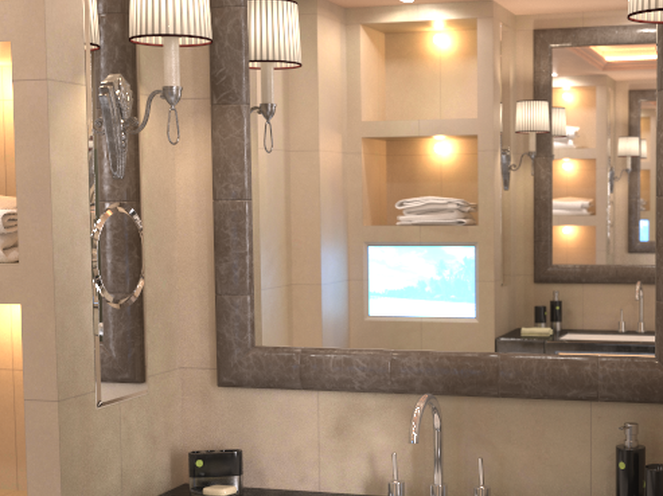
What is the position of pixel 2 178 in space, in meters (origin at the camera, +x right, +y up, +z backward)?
(-0.77, 0.16, -2.93)

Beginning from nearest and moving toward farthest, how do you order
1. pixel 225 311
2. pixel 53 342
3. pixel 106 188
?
pixel 53 342 < pixel 106 188 < pixel 225 311

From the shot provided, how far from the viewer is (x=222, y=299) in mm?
2822

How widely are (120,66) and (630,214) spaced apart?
115cm

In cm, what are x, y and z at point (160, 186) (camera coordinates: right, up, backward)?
(-39, 14, -283)

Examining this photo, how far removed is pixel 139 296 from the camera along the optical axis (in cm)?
273

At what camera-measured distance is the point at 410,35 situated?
2.64 m

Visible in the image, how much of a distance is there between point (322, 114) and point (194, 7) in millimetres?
383

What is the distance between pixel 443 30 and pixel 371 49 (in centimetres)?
17

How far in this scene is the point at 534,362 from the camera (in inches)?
101

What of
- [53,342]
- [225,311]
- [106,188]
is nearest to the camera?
[53,342]

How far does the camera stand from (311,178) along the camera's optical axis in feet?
9.01

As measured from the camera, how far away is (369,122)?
2.69 metres

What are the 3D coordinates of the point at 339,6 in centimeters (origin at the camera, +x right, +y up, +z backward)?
(2, 54, -270)

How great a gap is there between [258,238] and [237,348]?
262 millimetres

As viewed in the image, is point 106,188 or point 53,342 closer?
point 53,342

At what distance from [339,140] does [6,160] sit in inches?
31.9

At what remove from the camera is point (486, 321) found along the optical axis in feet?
8.56

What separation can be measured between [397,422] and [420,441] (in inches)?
2.7

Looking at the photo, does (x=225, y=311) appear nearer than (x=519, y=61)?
No

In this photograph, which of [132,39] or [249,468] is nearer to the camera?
[132,39]

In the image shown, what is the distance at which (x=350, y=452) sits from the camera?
276 cm

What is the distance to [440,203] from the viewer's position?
2.64m
